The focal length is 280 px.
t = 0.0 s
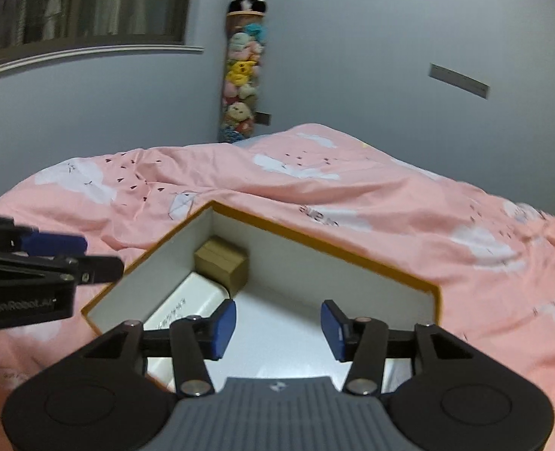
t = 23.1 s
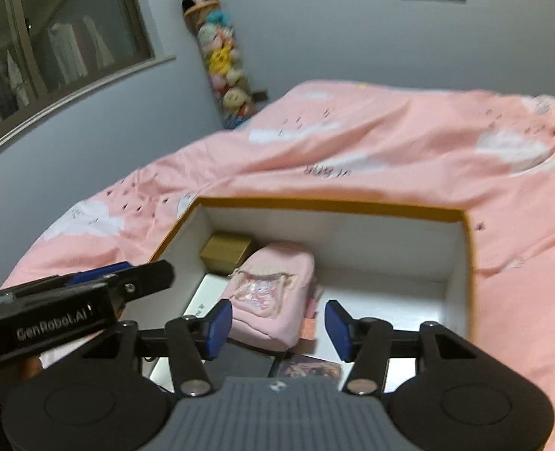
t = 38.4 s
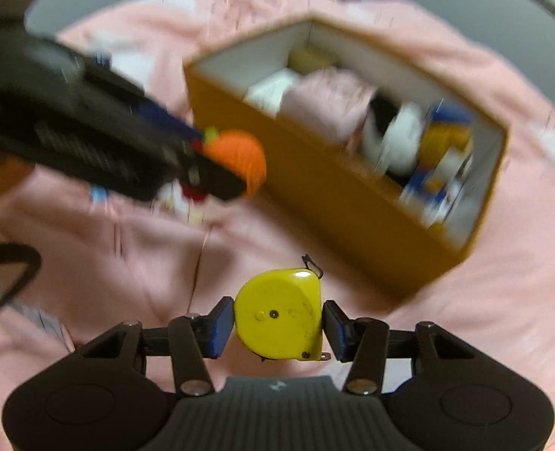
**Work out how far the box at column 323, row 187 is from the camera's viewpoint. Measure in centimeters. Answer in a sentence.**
From where the picture was taken, the box at column 323, row 187 is about 21.8 centimetres away.

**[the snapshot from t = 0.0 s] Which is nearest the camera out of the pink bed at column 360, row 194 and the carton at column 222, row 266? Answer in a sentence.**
Out of the pink bed at column 360, row 194 and the carton at column 222, row 266, closest to the camera is the carton.

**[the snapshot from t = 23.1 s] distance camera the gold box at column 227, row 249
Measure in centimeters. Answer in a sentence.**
The z-distance from the camera to the gold box at column 227, row 249 is 34.2 centimetres.

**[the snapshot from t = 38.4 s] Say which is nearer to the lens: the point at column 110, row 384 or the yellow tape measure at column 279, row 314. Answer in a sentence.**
In the depth comparison of the point at column 110, row 384 and the yellow tape measure at column 279, row 314, the closer one is the point at column 110, row 384.

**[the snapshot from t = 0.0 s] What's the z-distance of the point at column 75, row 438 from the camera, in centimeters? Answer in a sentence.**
The depth at the point at column 75, row 438 is 3.1 centimetres.

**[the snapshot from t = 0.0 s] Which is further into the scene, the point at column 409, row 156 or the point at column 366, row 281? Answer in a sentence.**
Of the two, the point at column 409, row 156 and the point at column 366, row 281, the farther is the point at column 409, row 156.

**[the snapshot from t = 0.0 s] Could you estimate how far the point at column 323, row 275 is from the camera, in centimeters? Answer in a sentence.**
In camera coordinates, the point at column 323, row 275 has a depth of 35.5 centimetres.

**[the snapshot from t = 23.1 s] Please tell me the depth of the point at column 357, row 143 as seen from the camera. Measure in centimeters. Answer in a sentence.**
The estimated depth of the point at column 357, row 143 from the camera is 51.5 centimetres.

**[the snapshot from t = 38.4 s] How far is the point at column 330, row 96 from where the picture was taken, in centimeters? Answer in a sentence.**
From where the picture was taken, the point at column 330, row 96 is about 30.3 centimetres away.

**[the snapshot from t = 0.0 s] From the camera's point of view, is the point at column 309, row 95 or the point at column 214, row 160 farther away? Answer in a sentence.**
Of the point at column 214, row 160 and the point at column 309, row 95, the more remote from the camera is the point at column 309, row 95.

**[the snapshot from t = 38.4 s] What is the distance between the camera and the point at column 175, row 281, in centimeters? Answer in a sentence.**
Relative to the camera, the point at column 175, row 281 sits at a depth of 24.5 centimetres.

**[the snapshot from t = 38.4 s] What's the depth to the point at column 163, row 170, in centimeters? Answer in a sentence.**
The camera sees the point at column 163, row 170 at a depth of 8.7 centimetres.

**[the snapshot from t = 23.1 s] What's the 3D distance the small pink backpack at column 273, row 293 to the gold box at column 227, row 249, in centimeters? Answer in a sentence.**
Measured point to point, the small pink backpack at column 273, row 293 and the gold box at column 227, row 249 are 9.2 centimetres apart.

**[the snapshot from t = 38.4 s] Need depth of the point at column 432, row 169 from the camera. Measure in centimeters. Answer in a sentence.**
The depth at the point at column 432, row 169 is 25.1 centimetres.

